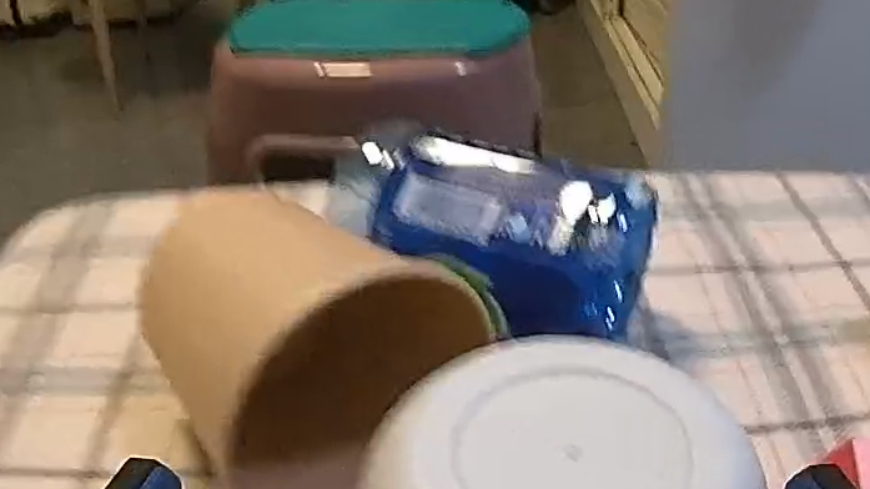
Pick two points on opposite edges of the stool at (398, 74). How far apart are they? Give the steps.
Physical size: about 32.2 cm
Endpoints: (209, 94), (535, 61)
Size in the image = sqrt((535 - 209)^2 + (94 - 61)^2) = 328 px
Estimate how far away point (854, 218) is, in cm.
36.4
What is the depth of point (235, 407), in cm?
17.0
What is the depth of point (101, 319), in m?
0.299
